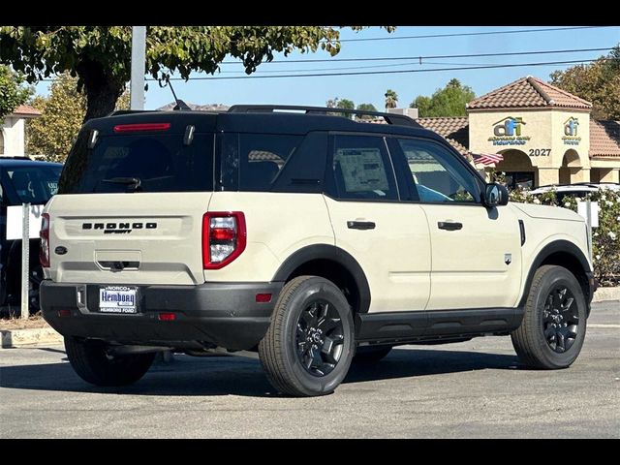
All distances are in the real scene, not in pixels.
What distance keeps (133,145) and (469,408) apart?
3002 mm

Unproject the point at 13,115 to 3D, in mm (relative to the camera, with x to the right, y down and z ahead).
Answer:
(-14720, -5787, 67188)

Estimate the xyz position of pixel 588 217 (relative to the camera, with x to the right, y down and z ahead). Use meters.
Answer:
(3.99, -0.22, 19.42)

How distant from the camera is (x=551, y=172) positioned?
58469 mm

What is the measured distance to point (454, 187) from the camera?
35.0ft

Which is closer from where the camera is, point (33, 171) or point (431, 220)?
point (431, 220)

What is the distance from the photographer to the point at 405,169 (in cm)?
1020

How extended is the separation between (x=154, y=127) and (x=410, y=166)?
205 centimetres

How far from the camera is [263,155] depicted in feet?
30.7

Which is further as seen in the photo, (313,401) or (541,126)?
(541,126)

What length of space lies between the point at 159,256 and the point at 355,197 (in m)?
1.55

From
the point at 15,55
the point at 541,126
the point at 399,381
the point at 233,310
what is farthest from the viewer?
the point at 541,126

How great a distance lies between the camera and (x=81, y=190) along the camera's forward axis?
9.73m

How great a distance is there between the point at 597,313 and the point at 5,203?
24.2 ft

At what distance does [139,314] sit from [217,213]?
905mm

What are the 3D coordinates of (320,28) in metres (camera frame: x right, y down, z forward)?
(0.12, -2.50, 16.61)

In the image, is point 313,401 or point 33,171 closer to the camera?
point 313,401

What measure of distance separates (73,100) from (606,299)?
190 feet

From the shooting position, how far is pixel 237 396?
375 inches

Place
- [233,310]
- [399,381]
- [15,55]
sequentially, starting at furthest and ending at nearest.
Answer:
[15,55] → [399,381] → [233,310]

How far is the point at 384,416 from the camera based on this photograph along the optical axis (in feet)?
27.7

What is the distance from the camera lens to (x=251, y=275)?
29.3 ft

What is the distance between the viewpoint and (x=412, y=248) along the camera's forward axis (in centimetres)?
1001
